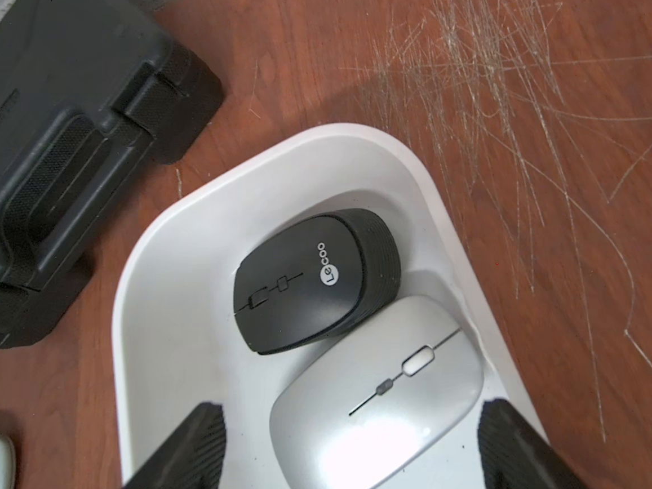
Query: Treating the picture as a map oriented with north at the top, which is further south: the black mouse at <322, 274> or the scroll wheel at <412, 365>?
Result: the scroll wheel
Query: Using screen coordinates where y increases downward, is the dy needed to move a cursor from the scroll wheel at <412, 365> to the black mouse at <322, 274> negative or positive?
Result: negative
